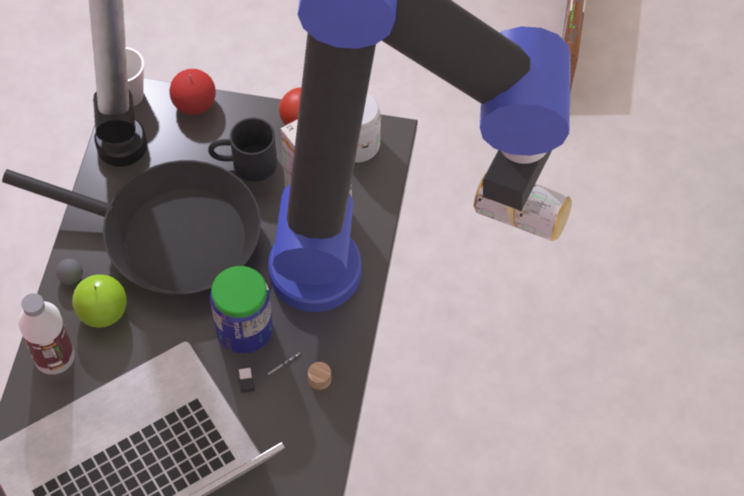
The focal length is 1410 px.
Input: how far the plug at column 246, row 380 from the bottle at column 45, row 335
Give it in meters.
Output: 0.29
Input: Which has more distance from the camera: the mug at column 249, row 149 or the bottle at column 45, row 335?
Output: mug
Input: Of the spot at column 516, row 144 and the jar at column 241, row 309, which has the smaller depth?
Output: spot at column 516, row 144
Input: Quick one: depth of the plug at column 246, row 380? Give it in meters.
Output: 2.06
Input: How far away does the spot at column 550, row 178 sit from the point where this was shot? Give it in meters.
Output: 3.33
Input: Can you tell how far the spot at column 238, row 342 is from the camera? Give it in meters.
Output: 2.06
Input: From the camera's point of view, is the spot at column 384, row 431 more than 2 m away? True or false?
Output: true
